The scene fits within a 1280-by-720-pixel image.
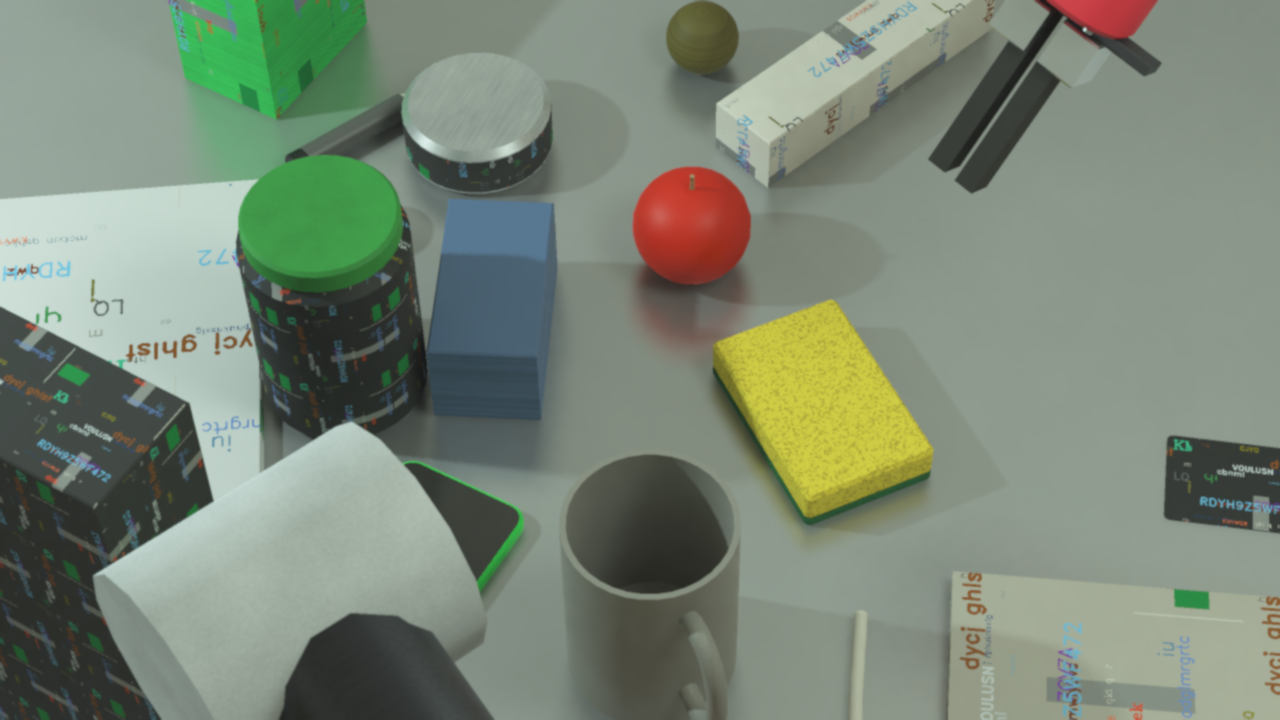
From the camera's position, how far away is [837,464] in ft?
4.330

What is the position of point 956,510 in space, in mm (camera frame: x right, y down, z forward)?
(163, 78, 1332)

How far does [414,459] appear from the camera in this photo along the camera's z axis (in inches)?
53.37

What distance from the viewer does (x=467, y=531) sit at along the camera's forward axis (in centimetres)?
131.7

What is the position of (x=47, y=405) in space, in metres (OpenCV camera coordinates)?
(-0.235, 0.018, 1.027)

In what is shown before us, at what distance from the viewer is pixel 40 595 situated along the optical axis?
1095 mm

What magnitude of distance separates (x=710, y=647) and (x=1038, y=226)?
1.298ft

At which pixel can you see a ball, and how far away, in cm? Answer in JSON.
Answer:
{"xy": [702, 37], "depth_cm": 149.3}

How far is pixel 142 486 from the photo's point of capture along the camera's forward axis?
3.353ft

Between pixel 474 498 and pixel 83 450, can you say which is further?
pixel 474 498

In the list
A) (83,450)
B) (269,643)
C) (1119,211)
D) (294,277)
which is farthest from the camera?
(1119,211)

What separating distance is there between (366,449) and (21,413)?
0.425m

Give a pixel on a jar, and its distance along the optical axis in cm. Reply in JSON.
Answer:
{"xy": [332, 295], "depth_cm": 126.9}

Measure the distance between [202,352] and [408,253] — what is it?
0.527 feet

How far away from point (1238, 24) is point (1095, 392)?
0.298 metres

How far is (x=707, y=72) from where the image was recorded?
151.1 centimetres

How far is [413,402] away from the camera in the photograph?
1366mm

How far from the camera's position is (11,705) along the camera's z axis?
1219 millimetres
